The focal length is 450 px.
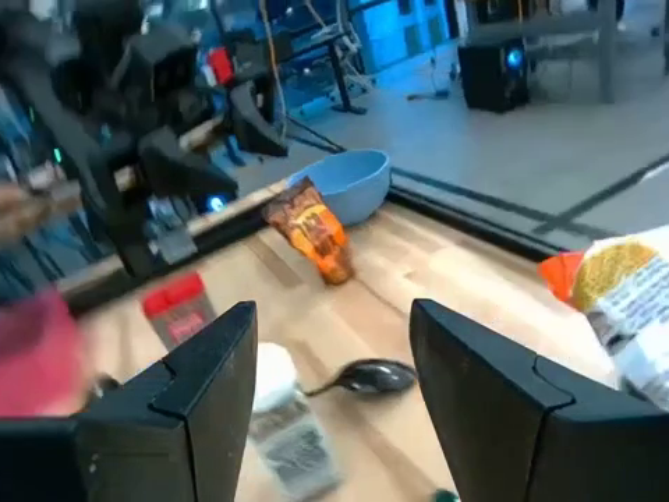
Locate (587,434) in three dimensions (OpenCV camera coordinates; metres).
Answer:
(0.031, 0.022, 0.057)

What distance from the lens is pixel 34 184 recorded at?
154.6 cm

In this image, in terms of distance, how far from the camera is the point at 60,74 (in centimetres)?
40.5

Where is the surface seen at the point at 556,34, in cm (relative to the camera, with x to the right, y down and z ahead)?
(140.5, -137.6, 295.4)

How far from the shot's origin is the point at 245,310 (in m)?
0.098

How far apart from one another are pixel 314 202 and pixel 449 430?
44.0 cm

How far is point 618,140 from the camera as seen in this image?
2.558 meters

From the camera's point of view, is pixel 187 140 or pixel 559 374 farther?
pixel 187 140

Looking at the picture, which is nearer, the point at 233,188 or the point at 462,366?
the point at 462,366

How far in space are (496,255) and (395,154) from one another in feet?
9.957

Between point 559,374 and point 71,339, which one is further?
point 71,339

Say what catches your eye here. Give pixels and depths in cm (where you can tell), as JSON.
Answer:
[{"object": "blue bowl", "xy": [347, 177]}, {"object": "small orange-brown packet", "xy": [314, 229], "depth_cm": 51.5}]

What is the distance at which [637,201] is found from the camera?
2035 millimetres

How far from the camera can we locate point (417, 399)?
36.2cm

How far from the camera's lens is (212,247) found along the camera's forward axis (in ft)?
2.318

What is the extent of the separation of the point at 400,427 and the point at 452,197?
2.339 m

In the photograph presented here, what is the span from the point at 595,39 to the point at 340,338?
3.214m

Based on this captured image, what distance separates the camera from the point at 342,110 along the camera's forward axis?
504.4 cm
